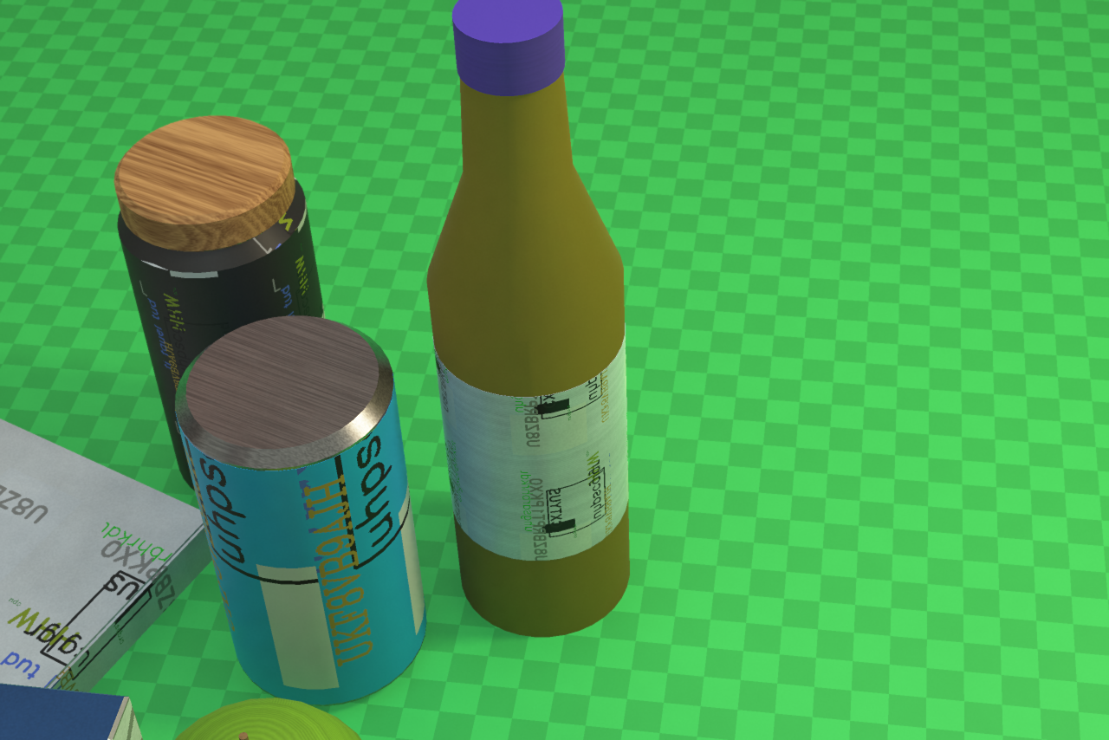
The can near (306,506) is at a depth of 0.558 m.
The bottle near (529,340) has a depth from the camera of 0.551 m.
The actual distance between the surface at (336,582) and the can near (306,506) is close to 0.037 m.
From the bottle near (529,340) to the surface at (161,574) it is 0.182 m.
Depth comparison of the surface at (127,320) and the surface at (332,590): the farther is the surface at (127,320).
